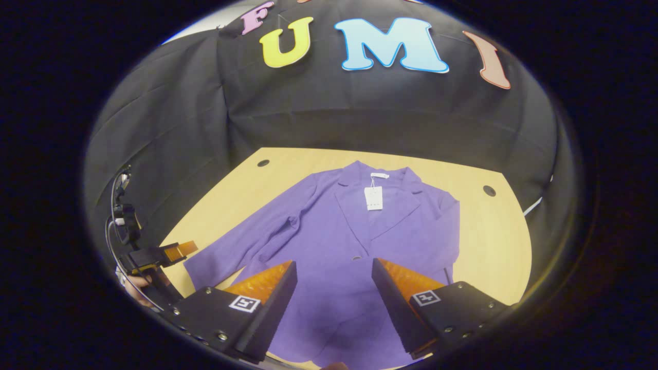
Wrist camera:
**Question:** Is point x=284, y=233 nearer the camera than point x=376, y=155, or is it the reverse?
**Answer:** Pretty sure it's point x=284, y=233.

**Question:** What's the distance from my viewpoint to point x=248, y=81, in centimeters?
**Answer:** Depth: 58.7 cm.

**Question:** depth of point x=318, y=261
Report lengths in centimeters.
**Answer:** Maybe 27.8 cm.

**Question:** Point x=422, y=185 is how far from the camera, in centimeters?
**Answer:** Roughly 39.9 cm from the viewpoint.

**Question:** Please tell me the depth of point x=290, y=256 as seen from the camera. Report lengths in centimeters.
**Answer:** I'd estimate 29.1 cm.

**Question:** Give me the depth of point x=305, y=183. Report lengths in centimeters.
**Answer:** Looks like 46.4 cm.

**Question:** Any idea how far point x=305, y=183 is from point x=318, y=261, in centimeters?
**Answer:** The distance is about 25.6 cm.

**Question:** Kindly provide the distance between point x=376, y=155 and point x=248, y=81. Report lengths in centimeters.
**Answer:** Best guess: 76.2 cm.

